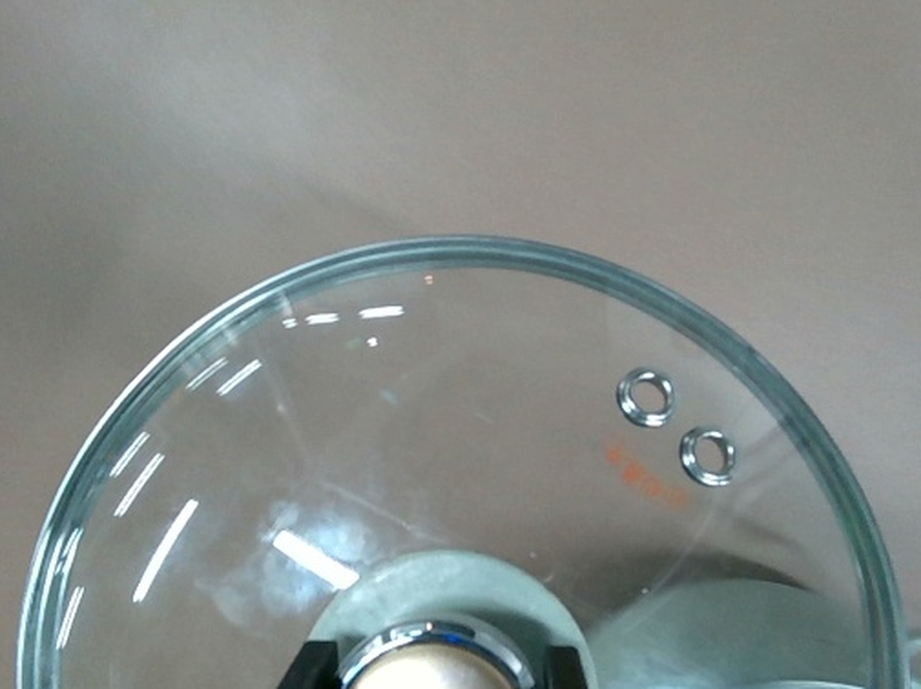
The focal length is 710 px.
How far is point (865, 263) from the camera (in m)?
0.418
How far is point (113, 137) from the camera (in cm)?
41.2
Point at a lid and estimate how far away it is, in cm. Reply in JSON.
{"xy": [272, 502], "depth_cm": 21.9}
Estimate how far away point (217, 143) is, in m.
0.411
